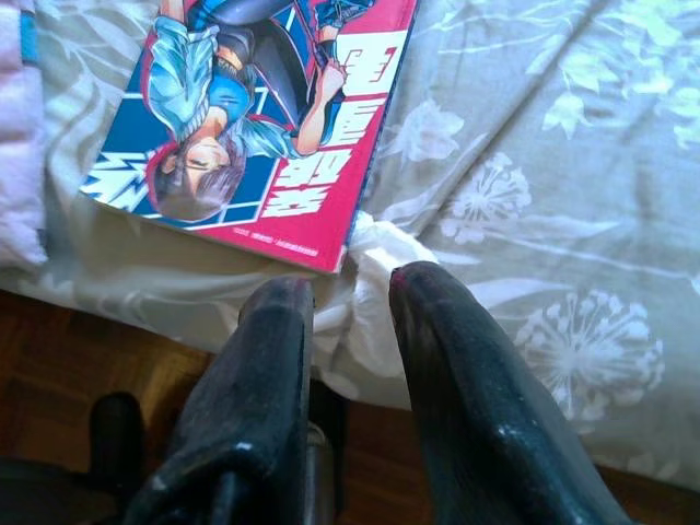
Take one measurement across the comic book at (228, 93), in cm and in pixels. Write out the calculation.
Actual size ≈ 15.2 cm
Edges: (137, 66), (376, 138)
Apparent size = √((376 - 137)² + (138 - 66)²) = 250 px
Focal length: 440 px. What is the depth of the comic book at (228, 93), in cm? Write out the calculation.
Distance from the camera = focal length · actual size / apparent size = 440 · 15.2 / 250 = 26.8 cm
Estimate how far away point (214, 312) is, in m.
0.276
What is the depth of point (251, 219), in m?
0.256
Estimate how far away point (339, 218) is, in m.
0.256
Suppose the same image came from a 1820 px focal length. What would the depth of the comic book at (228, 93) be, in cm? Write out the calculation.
Distance from the camera = focal length · actual size / apparent size = 1820 · 15.2 / 250 = 110.7 cm
